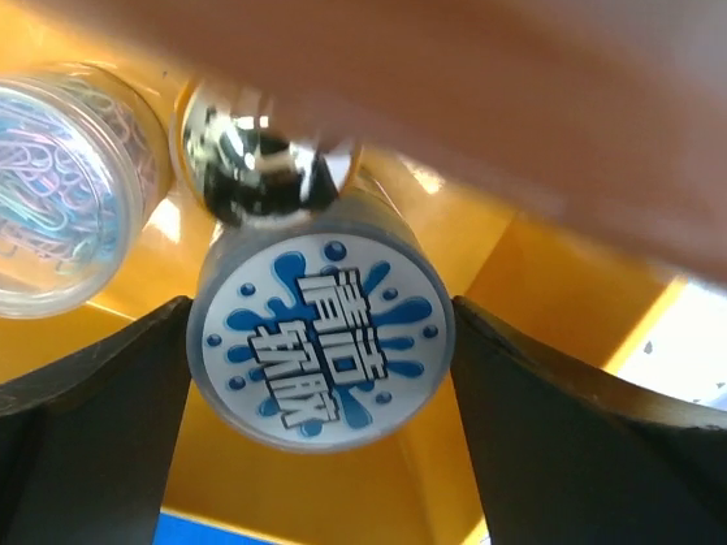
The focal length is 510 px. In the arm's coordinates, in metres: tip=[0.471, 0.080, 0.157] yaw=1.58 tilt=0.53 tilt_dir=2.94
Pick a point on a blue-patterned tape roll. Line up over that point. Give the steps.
Blue-patterned tape roll: at (320, 340)
Where the gripper would land: (319, 302)
Offset right in the image ≈ -0.003 m
Offset up in the image ≈ 0.006 m (measured parallel to the ground, though from here the point appears below the landing spot)
Image right, in the arm's axes = (cos(yaw), sin(yaw)) = (cos(1.58), sin(1.58)) = (-0.009, 1.000)
Image up, in the arm's axes = (-sin(yaw), cos(yaw)) = (-1.000, -0.009)
Move = offset right · image right + offset up · image up = -0.003 · (-0.009, 1.000) + 0.006 · (-1.000, -0.009) = (-0.006, -0.003) m
Target = tip + move = (0.471, 0.080) + (-0.006, -0.003) = (0.465, 0.077) m
Length of the move = √((-0.006)² + (-0.003)²) = 0.007 m
Already lined up (within 0.02 m)? 0.007 < 0.02, so yes
